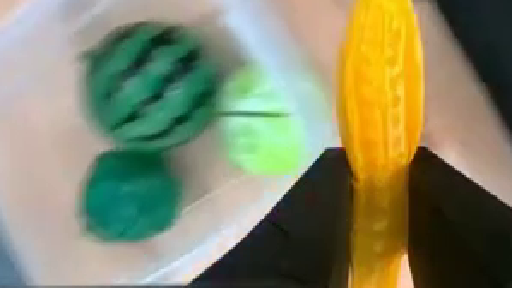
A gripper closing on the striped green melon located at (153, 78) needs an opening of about 5.5 cm.
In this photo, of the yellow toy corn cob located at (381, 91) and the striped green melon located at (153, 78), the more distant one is the striped green melon.
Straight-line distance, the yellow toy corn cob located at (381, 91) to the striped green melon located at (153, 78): 15.6 cm.
